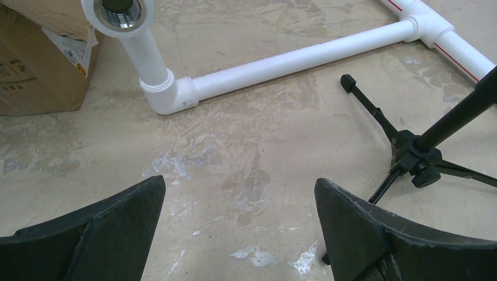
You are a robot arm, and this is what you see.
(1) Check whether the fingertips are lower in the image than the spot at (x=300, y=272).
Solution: no
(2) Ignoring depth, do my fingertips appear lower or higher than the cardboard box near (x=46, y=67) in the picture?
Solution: lower
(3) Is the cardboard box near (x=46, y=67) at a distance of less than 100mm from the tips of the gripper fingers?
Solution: no
